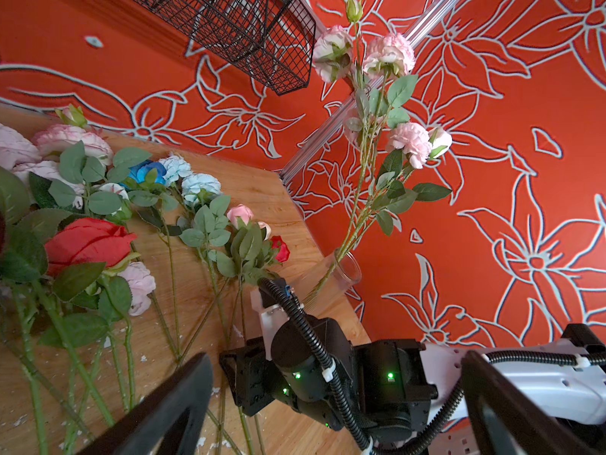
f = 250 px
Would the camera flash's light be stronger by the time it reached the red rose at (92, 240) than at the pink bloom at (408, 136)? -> Yes
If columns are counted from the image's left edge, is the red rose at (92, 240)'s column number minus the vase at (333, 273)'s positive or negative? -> Negative
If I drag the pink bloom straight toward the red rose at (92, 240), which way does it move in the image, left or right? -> Left
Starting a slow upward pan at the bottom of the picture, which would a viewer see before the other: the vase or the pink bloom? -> The vase
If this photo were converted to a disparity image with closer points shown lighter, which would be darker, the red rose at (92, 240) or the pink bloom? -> The pink bloom
